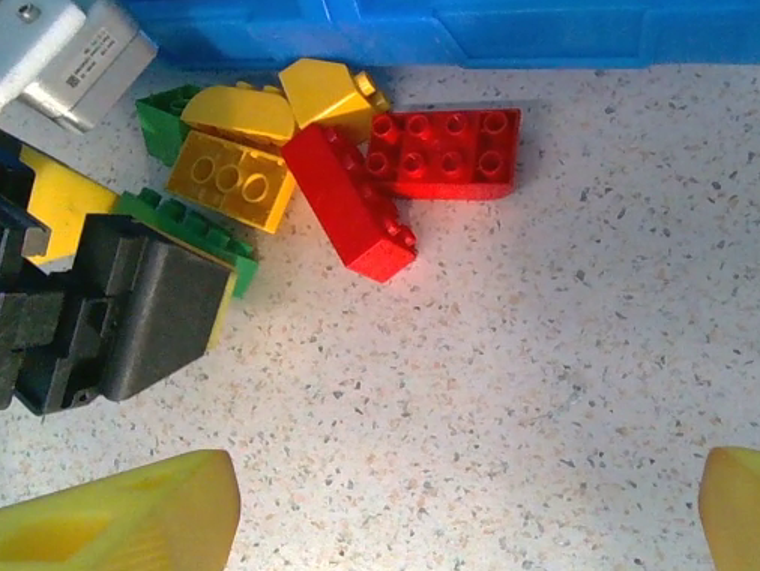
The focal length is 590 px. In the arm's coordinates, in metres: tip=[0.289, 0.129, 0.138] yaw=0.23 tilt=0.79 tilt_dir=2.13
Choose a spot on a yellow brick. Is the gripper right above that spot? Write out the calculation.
Yellow brick: at (241, 181)
Spot straight below the gripper: (577, 450)
Gap right in the image ~ -0.135 m
Gap up in the image ~ 0.113 m
Image right, in the arm's axes = (cos(yaw), sin(yaw)) = (cos(0.23), sin(0.23)) = (0.974, 0.228)
Image up, in the arm's axes = (-sin(yaw), cos(yaw)) = (-0.228, 0.974)
Move = gap right * image right + gap up * image up = -0.135 * (0.974, 0.228) + 0.113 * (-0.228, 0.974) = (-0.157, 0.079) m
Target = tip + move = (0.289, 0.129) + (-0.157, 0.079) = (0.132, 0.208) m
Distance to move = sqrt((-0.157)**2 + 0.079**2) = 0.176 m
Lined up (within 0.02 m)? 0.176 >= 0.02, so no
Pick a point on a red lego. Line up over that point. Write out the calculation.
Red lego: at (448, 154)
Spot straight below the gripper: (577, 450)
Gap right in the image ~ -0.038 m
Gap up in the image ~ 0.110 m
Image right, in the arm's axes = (cos(yaw), sin(yaw)) = (cos(0.23), sin(0.23)) = (0.974, 0.228)
Image up, in the arm's axes = (-sin(yaw), cos(yaw)) = (-0.228, 0.974)
Move = gap right * image right + gap up * image up = -0.038 * (0.974, 0.228) + 0.110 * (-0.228, 0.974) = (-0.062, 0.098) m
Target = tip + move = (0.289, 0.129) + (-0.062, 0.098) = (0.227, 0.227) m
Distance to move = sqrt((-0.062)**2 + 0.098**2) = 0.116 m
Lined up already (within 0.02 m)? 0.116 >= 0.02, so no
